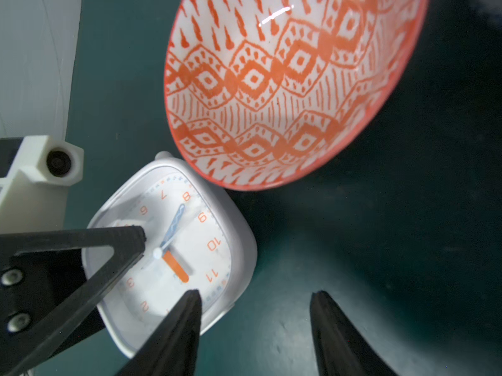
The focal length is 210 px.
Are my fingertips within 11 cm of the alarm? yes
